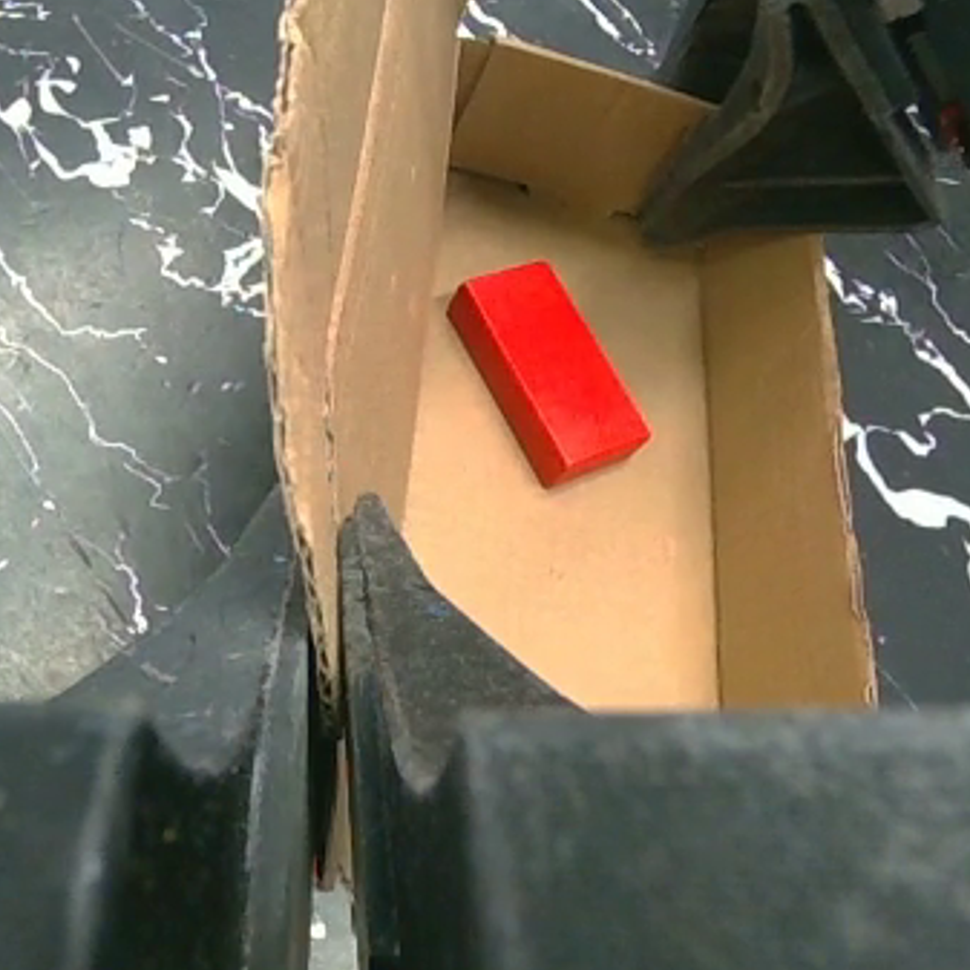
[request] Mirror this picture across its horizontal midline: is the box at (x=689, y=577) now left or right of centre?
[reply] right
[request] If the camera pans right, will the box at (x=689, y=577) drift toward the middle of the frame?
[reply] yes
